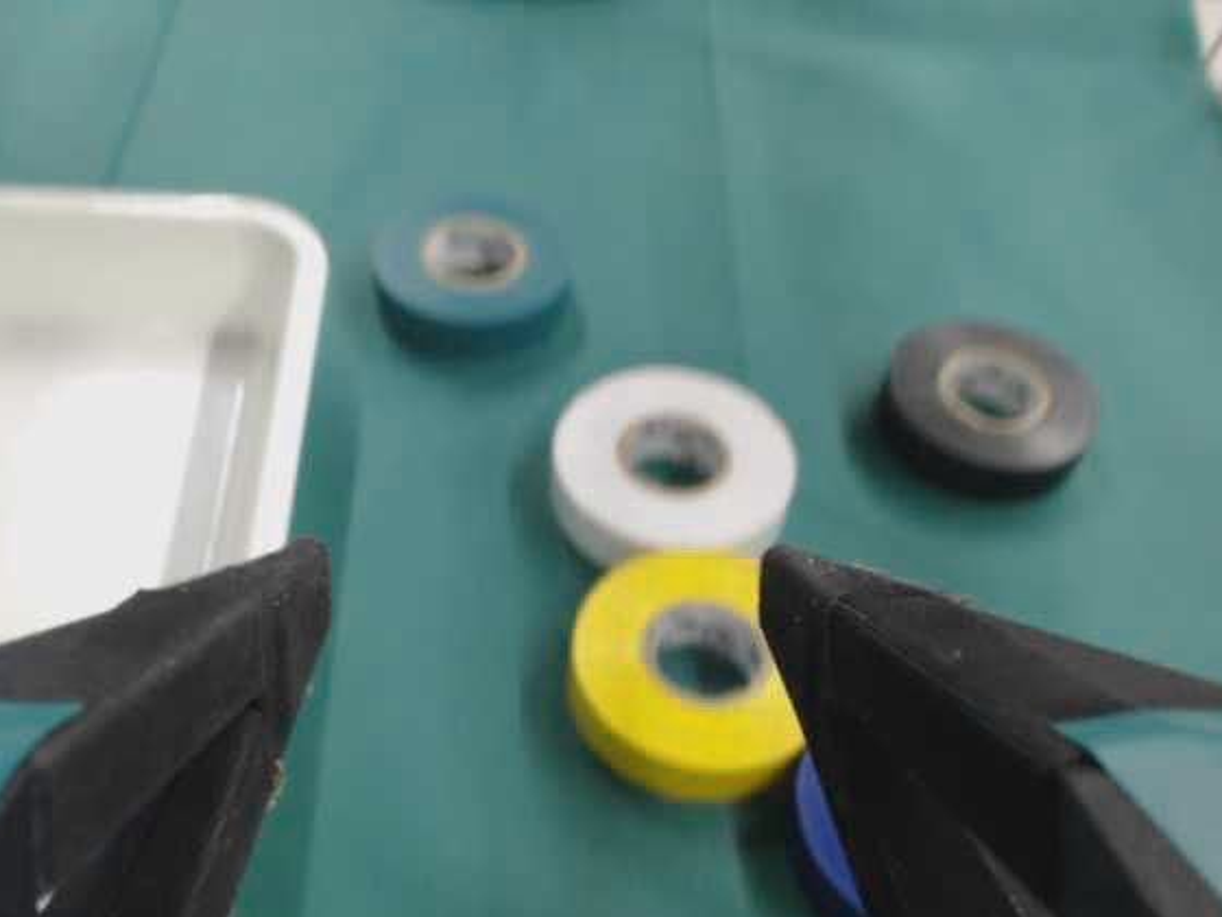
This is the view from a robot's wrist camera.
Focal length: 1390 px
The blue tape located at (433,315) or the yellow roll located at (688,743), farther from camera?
blue tape
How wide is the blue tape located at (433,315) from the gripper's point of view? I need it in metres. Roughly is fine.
0.07
